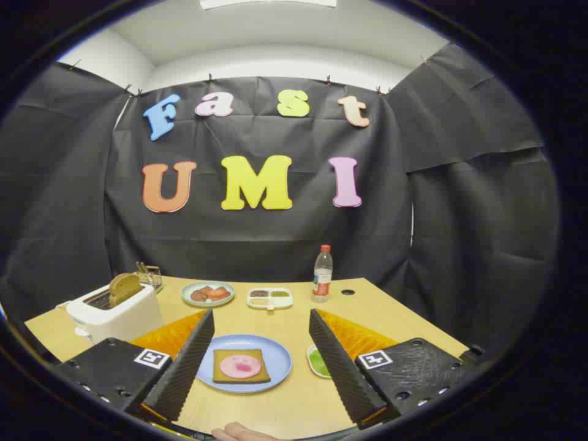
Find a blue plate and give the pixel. (282,366)
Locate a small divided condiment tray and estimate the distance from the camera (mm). (271,297), 646 mm
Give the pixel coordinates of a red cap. (326,248)
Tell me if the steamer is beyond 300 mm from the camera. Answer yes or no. I can't find the steamer in this picture.
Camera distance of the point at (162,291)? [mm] Estimated at 606 mm.
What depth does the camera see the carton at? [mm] I don't see the carton anywhere in the frame.
